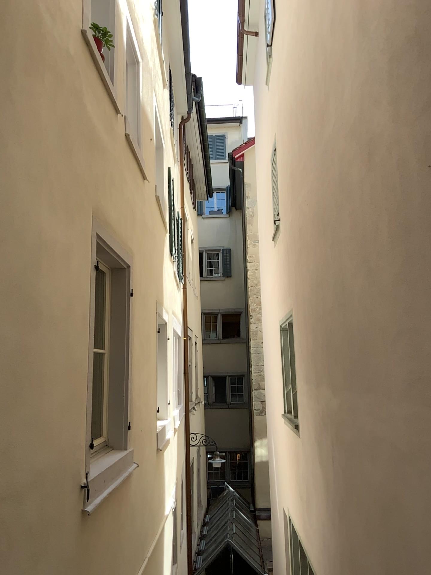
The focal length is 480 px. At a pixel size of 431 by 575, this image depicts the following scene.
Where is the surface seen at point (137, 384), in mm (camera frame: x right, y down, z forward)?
(-733, 905, 4422)

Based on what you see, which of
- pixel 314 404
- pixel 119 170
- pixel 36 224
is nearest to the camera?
pixel 36 224

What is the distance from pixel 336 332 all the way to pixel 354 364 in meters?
0.47

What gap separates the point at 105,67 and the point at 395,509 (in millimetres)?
3275

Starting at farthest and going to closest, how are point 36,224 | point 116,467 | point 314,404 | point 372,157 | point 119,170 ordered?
point 314,404
point 119,170
point 116,467
point 372,157
point 36,224

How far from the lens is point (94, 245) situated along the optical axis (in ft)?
10.8

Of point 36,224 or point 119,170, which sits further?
point 119,170

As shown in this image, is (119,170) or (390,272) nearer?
(390,272)

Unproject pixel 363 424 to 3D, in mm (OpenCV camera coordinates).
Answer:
(854, 804, 2781)

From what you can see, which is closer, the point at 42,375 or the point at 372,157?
the point at 42,375

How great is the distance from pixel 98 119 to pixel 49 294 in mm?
1477

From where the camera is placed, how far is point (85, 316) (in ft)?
9.65

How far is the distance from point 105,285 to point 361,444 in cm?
235

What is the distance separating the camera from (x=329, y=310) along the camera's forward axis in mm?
3564

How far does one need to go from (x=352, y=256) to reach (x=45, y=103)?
6.16 ft

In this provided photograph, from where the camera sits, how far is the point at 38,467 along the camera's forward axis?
6.93 ft

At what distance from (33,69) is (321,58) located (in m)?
2.22

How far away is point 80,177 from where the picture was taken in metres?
2.86

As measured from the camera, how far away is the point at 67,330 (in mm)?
2568

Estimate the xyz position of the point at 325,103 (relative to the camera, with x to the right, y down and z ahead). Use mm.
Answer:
(788, -1317, 3461)

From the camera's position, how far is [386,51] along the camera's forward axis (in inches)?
86.6

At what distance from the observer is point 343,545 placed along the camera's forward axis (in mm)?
3295

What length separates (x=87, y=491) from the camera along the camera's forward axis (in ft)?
9.64
